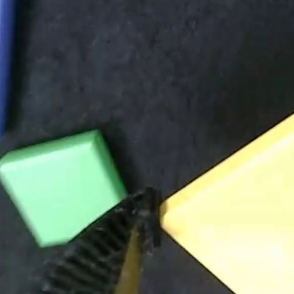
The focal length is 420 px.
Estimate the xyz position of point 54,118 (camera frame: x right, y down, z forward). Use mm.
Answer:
(-29, -9, 139)

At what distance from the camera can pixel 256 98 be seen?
127 millimetres

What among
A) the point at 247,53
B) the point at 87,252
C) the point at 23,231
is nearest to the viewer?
the point at 87,252

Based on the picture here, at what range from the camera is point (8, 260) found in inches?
6.68

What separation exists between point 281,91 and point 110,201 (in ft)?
0.21

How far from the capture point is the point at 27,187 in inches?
5.55

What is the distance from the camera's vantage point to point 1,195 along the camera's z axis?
156mm

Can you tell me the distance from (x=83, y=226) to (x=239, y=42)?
7.7 cm

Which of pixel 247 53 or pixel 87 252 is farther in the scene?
pixel 247 53

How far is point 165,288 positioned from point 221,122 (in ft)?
0.24

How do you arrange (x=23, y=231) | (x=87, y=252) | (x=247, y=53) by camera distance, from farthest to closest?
1. (x=23, y=231)
2. (x=247, y=53)
3. (x=87, y=252)

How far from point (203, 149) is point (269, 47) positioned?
0.127 ft

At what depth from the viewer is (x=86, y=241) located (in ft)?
0.34

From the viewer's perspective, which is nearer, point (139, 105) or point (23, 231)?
point (139, 105)

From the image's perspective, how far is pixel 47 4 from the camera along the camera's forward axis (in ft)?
0.40

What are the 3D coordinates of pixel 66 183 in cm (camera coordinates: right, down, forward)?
(-2.5, 1.1, 13.8)

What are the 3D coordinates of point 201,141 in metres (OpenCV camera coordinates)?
(0.017, -0.002, 0.136)

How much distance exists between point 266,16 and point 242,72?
0.02m

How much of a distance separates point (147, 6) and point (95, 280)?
0.07 metres

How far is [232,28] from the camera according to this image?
119 millimetres

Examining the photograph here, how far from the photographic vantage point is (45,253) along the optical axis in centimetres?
16.6

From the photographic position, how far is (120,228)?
0.358 ft
